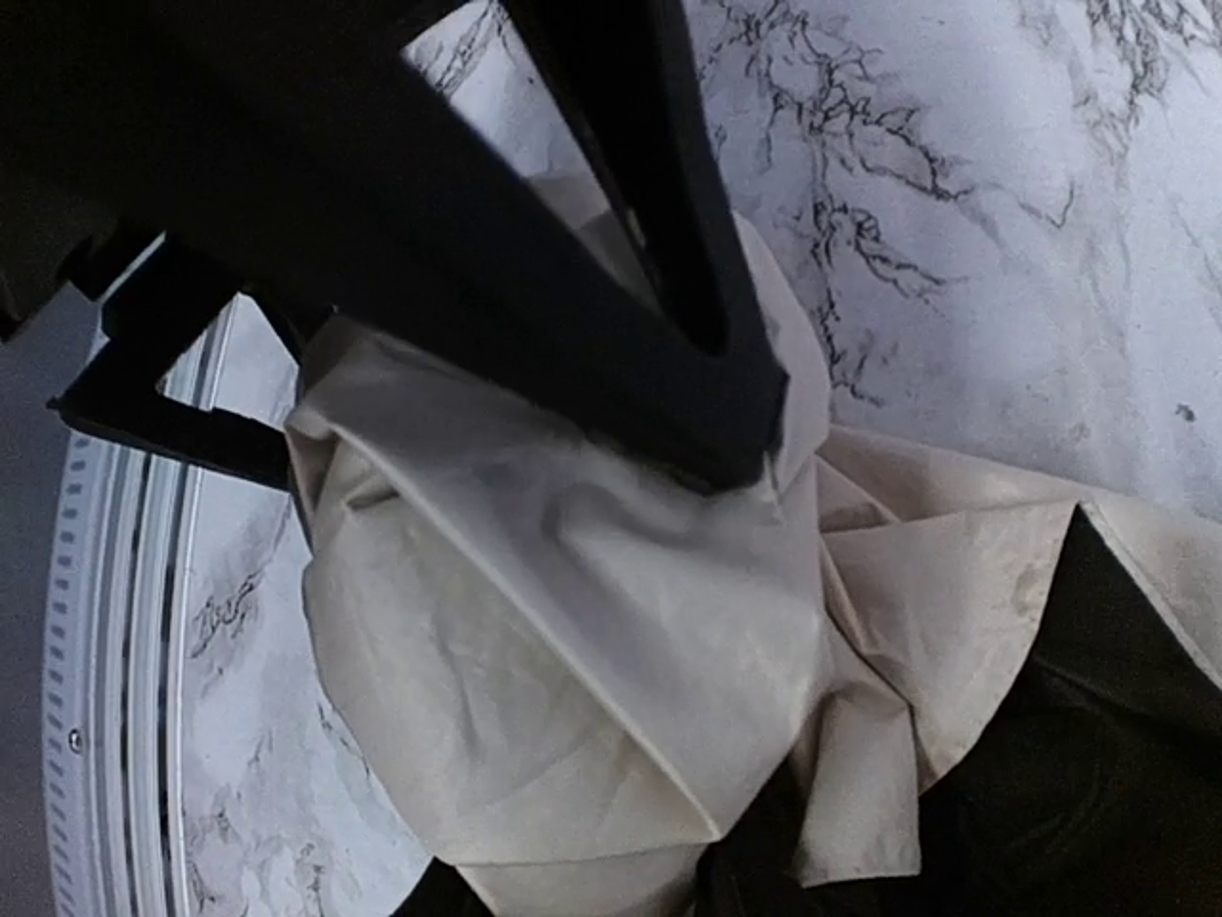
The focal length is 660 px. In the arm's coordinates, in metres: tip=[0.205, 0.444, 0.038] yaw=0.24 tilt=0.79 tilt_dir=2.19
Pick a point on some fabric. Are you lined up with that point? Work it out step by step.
Fabric: at (575, 650)
Spot straight below the gripper: (661, 748)
Gap right in the image ≈ 0.013 m (as if seen from straight overhead; perspective puts the point's pixel left of the landing spot)
Gap up in the image ≈ 0.024 m
Image right, in the arm's axes = (cos(yaw), sin(yaw)) = (cos(0.24), sin(0.24)) = (0.971, 0.238)
Image up, in the arm's axes = (-sin(yaw), cos(yaw)) = (-0.238, 0.971)
Move = gap right · image right + gap up · image up = 0.013 · (0.971, 0.238) + 0.024 · (-0.238, 0.971) = (0.007, 0.026) m
Target = tip + move = (0.205, 0.444) + (0.007, 0.026) = (0.212, 0.470) m
Distance to move = √(0.007² + 0.026²) = 0.027 m
Lined up (within 0.02 m)? 0.027 ≥ 0.02, so no
